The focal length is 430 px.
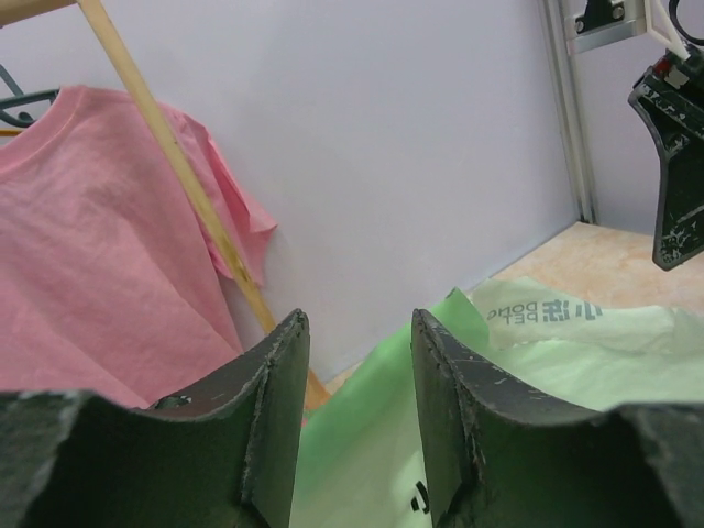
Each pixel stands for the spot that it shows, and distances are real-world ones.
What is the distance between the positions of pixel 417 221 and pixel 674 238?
466 mm

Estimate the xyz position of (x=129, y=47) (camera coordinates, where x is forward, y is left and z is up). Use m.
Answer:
(0.501, 0.269, 0.255)

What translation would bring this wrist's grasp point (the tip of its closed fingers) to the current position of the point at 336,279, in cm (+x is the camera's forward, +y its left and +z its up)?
(53.7, 3.5, -0.5)

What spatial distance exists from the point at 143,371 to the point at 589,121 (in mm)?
797

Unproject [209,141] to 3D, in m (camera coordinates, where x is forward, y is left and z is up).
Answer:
(0.547, 0.189, 0.158)

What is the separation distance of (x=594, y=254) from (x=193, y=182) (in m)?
0.630

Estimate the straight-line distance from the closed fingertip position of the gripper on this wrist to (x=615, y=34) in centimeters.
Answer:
21.9

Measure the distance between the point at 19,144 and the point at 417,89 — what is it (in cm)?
51.7

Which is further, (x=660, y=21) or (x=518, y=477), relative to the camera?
(x=660, y=21)

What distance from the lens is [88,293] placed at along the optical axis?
37.8 cm

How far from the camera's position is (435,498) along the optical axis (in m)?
0.095

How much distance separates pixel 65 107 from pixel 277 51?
0.279 m

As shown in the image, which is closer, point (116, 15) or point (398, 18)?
point (116, 15)

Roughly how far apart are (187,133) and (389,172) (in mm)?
303

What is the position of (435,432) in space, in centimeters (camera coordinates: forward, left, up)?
(9.4, -1.7, -3.7)

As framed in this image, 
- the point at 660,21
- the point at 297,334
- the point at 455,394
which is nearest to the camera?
the point at 455,394

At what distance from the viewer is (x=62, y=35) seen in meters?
0.471

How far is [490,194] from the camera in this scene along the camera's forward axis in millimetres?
768

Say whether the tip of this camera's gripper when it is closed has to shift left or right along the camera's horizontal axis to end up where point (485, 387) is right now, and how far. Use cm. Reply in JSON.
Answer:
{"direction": "right", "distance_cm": 2.3}

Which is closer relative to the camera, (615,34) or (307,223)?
(615,34)

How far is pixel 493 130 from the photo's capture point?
73.9 centimetres

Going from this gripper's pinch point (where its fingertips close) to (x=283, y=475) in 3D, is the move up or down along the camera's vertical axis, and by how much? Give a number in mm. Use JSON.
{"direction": "down", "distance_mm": 29}

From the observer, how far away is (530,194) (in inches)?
31.74

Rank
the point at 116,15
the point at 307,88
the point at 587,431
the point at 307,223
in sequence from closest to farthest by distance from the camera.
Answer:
the point at 587,431
the point at 116,15
the point at 307,88
the point at 307,223

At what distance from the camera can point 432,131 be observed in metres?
0.693

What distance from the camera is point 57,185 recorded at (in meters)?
0.370

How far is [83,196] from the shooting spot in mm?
389
